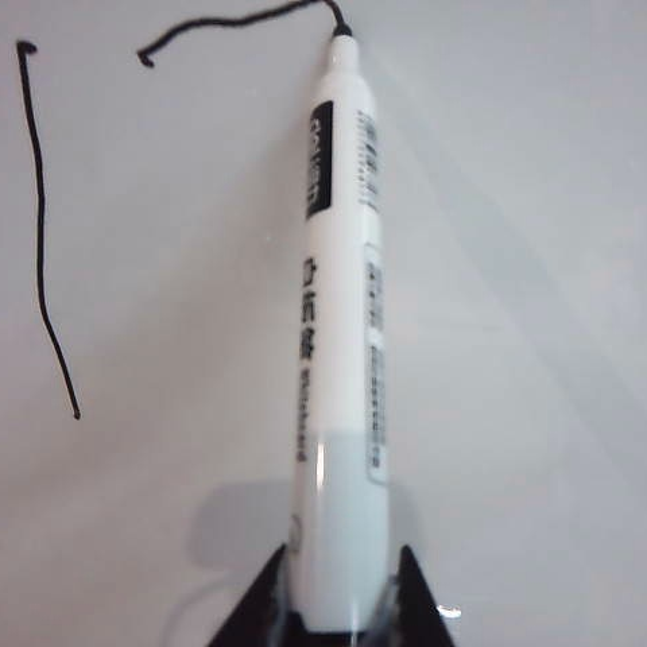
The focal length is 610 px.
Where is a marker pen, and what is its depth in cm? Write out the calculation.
Location: (340, 337)
Edge pixels: (302, 333), (381, 332)
Span in pixels = √((381 - 302)² + (333 - 332)²) = 79 px
True span ≈ 1.4 cm
Depth = focal length · true span / span in pixels = 610 · 1.4 / 79 = 10.8 cm
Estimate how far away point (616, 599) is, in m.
0.210
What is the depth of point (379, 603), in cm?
8.2
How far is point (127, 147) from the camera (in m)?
0.172
